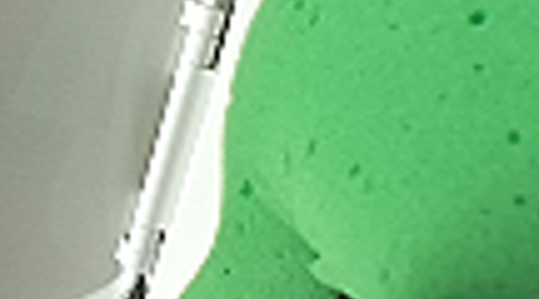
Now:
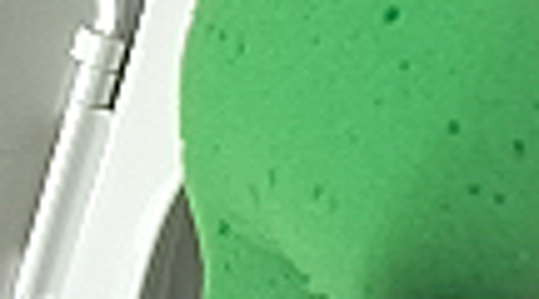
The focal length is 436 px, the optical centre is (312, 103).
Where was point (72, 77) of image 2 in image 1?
[182, 41]
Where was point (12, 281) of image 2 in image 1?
[132, 209]
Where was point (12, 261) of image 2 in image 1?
[132, 192]
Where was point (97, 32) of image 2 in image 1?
[201, 2]
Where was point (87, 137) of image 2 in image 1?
[193, 92]
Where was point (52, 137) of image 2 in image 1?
[164, 92]
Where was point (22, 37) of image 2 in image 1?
[144, 7]
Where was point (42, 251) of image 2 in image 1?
[157, 186]
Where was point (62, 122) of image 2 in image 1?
[172, 82]
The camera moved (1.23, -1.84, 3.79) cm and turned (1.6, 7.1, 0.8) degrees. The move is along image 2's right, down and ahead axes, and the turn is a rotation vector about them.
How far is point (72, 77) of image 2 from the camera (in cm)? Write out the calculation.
Same point in image 1: (182, 41)
Lens distortion: small
Without the rotation = (182, 41) rotated by (-1.6, -7.1, -0.8) degrees = (120, 53)
Disparity in x = 120 - 72 = 48 px
Pixels from centre = 120 - 312 = -192 px
Depth = (focal length × move right - pixels from centre × move ahead) / disparity = (436 × 1.23 - (-192) × 3.79) / 48 = (536.28 - (-727.68)) / 48 = 1263.96 / 48 = 26.3 cm
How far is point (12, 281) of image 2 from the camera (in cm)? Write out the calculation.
Same point in image 1: (132, 209)
Lens distortion: small
Without the rotation = (132, 209) rotated by (-1.6, -7.1, -0.8) degrees = (65, 232)
Disparity in x = 65 - 12 = 53 px
Pixels from centre = 65 - 312 = -247 px
Depth = (focal length × move right - pixels from centre × move ahead) / disparity = (436 × 1.23 - (-247) × 3.79) / 53 = (536.28 - (-936.13)) / 53 = 1472.41 / 53 = 27.8 cm
